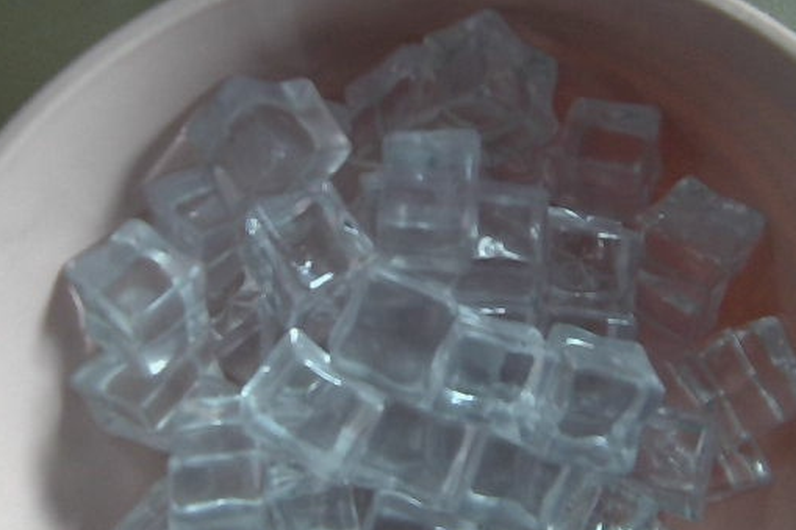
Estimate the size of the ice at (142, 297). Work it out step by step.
Real span ~ 2.9 cm
Edge pixels: (104, 243), (182, 352)
Apparent span = sqrt((182 - 104)**2 + (352 - 243)**2) = 134 px
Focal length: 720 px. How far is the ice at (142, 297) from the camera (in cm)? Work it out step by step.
Depth = focal length * real span / apparent span = 720 * 2.9 / 134 = 15.6 cm
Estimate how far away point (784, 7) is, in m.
0.223
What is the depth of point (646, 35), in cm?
13.8
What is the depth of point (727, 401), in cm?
17.9
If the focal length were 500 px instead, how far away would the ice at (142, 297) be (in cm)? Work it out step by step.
Depth = focal length * real span / apparent span = 500 * 2.9 / 134 = 10.8 cm
